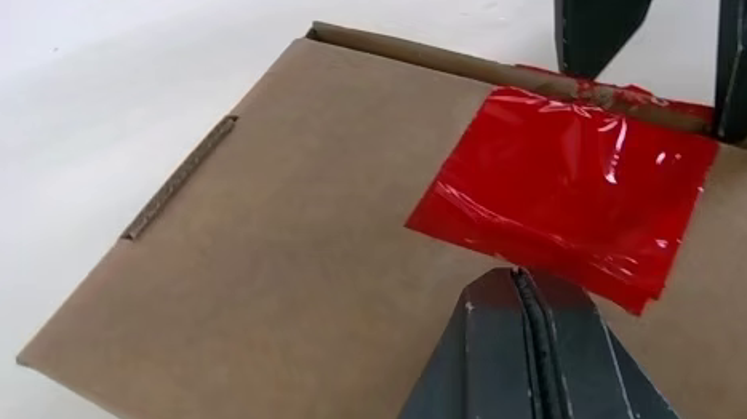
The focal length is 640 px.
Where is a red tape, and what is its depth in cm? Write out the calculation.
Location: (579, 192)
Edge pixels: (458, 145), (684, 230)
Size in the image = sqrt((684 - 458)^2 + (230 - 145)^2) = 241 px
True size ≈ 4.6 cm
Depth = focal length * true size / size in the image = 640 * 4.6 / 241 = 12.2 cm
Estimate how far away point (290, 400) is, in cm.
9.7
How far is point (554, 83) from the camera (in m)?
0.132
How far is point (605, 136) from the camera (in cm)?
12.2
